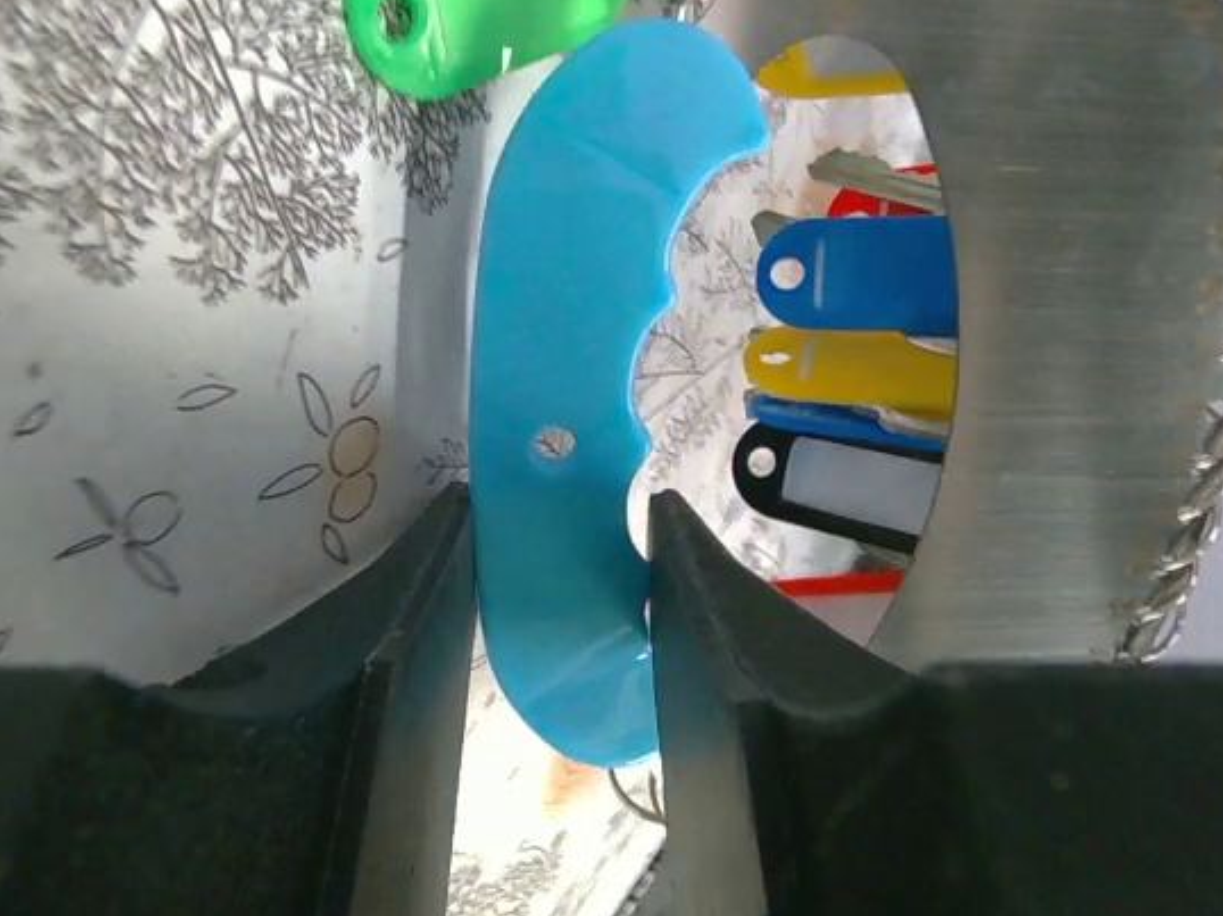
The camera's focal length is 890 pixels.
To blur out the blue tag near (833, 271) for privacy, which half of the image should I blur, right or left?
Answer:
Right
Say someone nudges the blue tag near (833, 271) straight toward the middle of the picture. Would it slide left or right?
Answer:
Left
